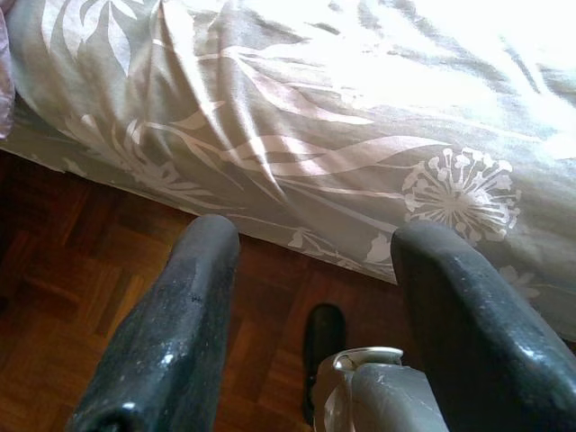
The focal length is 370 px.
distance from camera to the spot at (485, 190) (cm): 27.0
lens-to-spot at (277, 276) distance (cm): 70.2
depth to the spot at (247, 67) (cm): 28.3
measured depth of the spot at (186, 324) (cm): 5.8
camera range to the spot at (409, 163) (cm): 27.6
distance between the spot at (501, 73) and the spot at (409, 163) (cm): 10.0
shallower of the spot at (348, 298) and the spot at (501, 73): spot at (501, 73)
